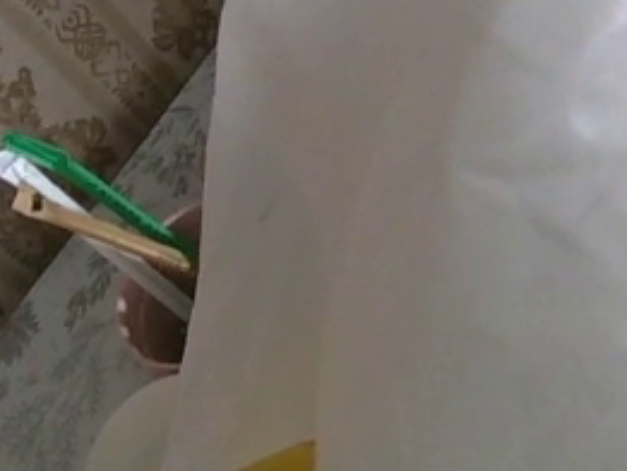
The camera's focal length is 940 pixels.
Say the depth of pixel <162, 414>. Answer: ~449 mm.
What distance separates pixel <20, 154> from the camera? Answer: ~469 mm.
Say the depth of pixel <70, 104>. Answer: ~696 mm.
How distant is pixel <162, 414> from pixel <20, 289>? Answer: ~309 mm.
